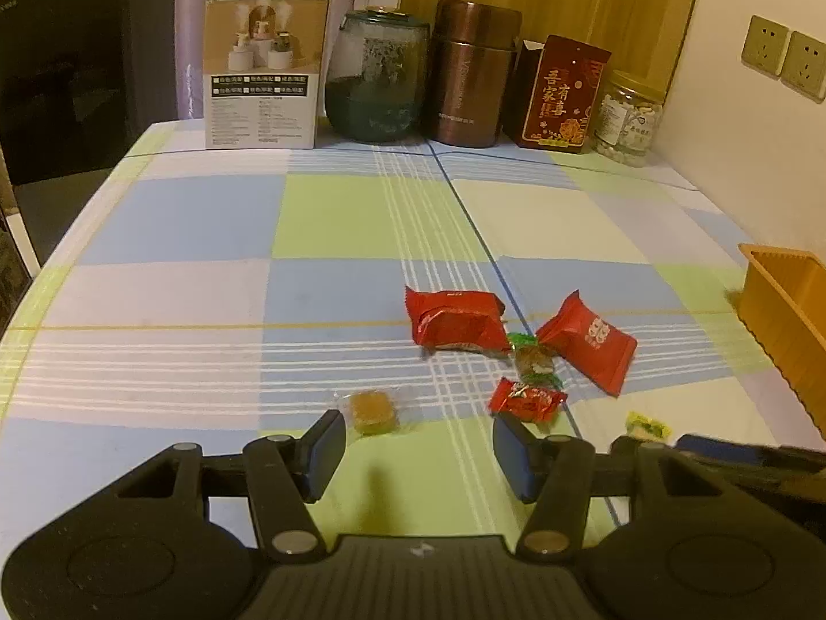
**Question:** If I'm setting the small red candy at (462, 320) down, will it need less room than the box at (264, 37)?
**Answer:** Yes.

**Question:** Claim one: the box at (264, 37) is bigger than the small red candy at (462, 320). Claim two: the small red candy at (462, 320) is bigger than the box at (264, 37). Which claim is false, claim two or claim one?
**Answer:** Claim two.

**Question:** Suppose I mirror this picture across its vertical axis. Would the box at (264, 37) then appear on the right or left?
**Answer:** Right.

